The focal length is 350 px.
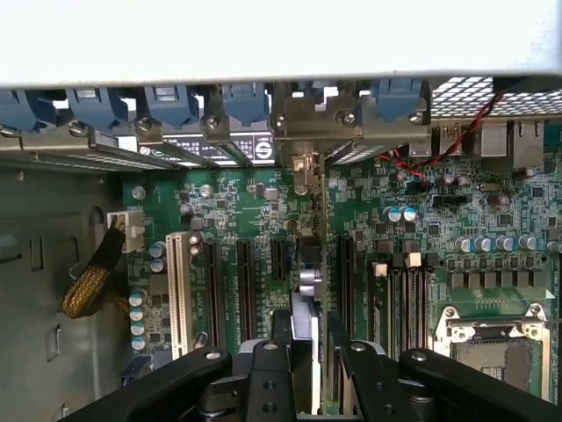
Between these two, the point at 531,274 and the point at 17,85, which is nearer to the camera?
the point at 17,85

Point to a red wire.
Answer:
(454, 147)

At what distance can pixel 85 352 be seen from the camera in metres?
0.181

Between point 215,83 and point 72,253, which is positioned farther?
point 72,253

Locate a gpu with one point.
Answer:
(304,290)

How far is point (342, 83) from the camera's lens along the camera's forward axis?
101 millimetres

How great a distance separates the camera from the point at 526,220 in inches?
8.51

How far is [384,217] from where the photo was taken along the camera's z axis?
21.5 cm

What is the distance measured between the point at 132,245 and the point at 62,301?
4.6 cm

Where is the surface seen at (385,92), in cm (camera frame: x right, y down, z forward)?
(2.7, -3.2, 9.0)

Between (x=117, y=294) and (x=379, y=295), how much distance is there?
0.532 ft

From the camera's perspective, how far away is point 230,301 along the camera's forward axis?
217 mm

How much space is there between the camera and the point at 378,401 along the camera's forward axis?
0.248 feet

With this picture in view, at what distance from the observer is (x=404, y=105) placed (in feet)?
0.304

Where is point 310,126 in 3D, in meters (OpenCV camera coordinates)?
(0.009, -0.027, 0.104)

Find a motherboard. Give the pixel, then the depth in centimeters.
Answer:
[255,221], 21.5 centimeters

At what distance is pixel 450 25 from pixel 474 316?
209 mm

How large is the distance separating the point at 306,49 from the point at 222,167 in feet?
0.512

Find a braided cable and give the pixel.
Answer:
[91, 280]

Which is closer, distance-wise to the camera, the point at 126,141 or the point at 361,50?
the point at 361,50

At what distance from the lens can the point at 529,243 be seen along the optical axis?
21.2 centimetres
